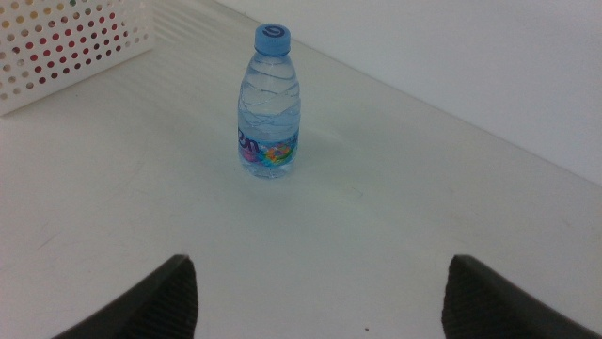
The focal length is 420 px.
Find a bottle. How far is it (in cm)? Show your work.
Pixel: (270, 106)
Opposite edges: (238, 101), (300, 101)
Span in pixels = 300 - 238 = 62 px
Actual span: about 6.2 cm
Depth = focal length * actual span / span in pixels = 420 * 6.2 / 62 = 42.0 cm
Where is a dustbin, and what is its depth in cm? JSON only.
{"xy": [65, 42], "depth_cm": 53.6}
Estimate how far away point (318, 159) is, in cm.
52.4
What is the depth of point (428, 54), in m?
0.564
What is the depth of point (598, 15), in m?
0.425
